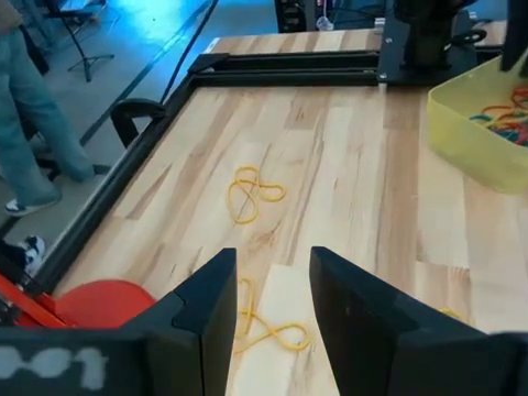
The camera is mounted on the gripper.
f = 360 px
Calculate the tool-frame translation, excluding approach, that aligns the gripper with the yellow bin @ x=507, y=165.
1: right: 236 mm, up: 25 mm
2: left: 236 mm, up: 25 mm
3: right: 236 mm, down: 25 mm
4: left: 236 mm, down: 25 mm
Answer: 3
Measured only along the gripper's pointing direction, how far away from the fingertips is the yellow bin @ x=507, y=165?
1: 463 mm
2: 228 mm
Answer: 2
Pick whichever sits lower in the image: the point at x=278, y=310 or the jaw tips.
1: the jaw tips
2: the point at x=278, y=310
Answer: 2
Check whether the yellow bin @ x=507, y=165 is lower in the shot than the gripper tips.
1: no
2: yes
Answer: 1
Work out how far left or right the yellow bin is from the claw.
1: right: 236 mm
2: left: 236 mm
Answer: 1
